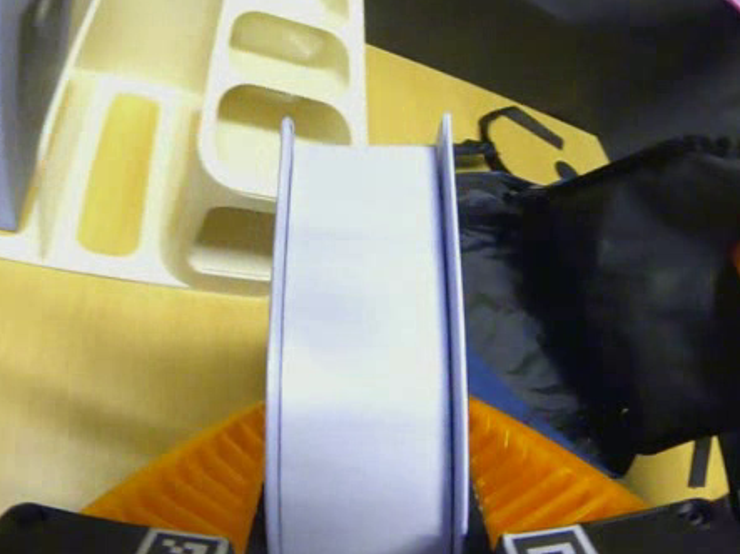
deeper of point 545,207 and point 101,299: point 545,207
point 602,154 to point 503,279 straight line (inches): 17
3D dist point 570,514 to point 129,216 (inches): 14
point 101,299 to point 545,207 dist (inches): 15
